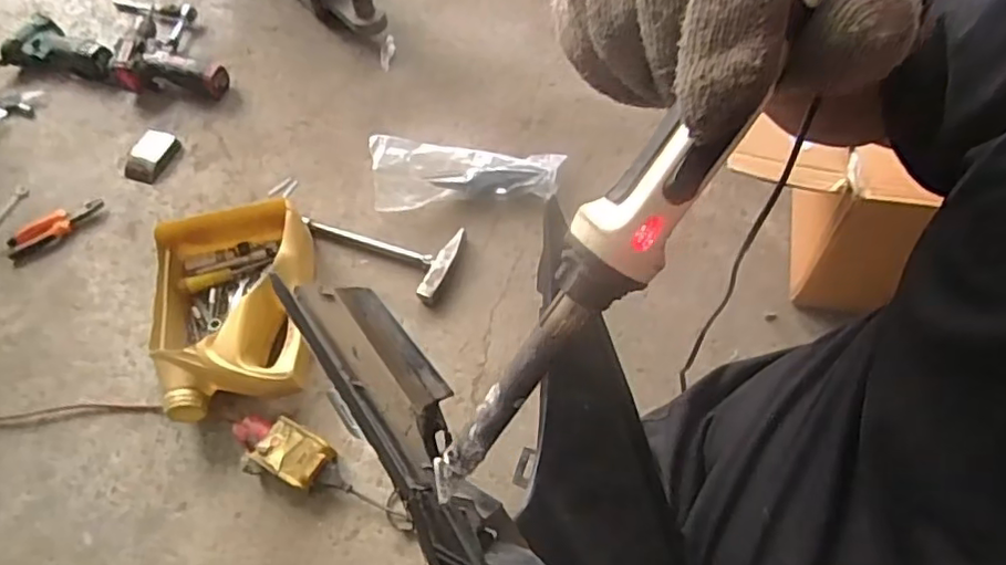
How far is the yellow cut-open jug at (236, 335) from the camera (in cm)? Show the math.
Edges: (201, 213), (201, 421)
Actual span across the view ≈ 28.9 cm
Span in the image = 421 - 213 = 208 px
Focal length ≈ 660 px
Distance = focal length × actual span / span in the image = 660 × 28.9 / 208 = 91.7 cm
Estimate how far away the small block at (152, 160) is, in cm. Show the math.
Edges: (169, 132), (131, 180)
Actual span across the view ≈ 10.3 cm
Span in the image = √((169 - 131)² + (180 - 132)²) = 61 px
Distance = focal length × actual span / span in the image = 660 × 10.3 / 61 = 111.4 cm
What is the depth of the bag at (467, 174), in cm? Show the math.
Edges: (372, 174), (559, 174)
Actual span across the view ≈ 28.7 cm
Span in the image = 559 - 372 = 187 px
Distance = focal length × actual span / span in the image = 660 × 28.7 / 187 = 101.3 cm
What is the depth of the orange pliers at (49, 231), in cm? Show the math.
Edges: (6, 252), (104, 204)
Actual span across the view ≈ 17.4 cm
Span in the image = √((104 - 6)² + (252 - 204)²) = 109 px
Distance = focal length × actual span / span in the image = 660 × 17.4 / 109 = 105.4 cm
